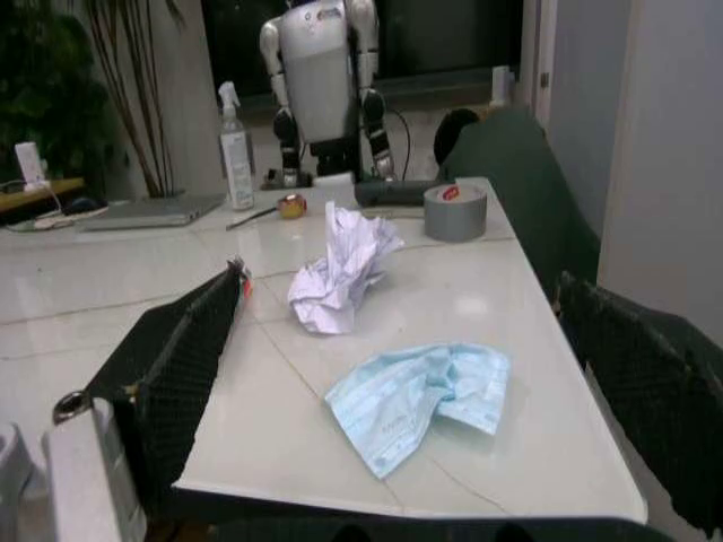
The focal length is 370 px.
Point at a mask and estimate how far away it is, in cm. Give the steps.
Location: (420, 398)
Opposite edges: (343, 432), (508, 366)
Apparent size = √((508 - 343)² + (432 - 366)²) = 178 px
Real size ≈ 14.0 cm
Depth = focal length × real size / apparent size = 370 × 14.0 / 178 = 29.1 cm
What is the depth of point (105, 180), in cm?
310.7
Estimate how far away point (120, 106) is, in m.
2.50
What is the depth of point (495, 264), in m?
0.50
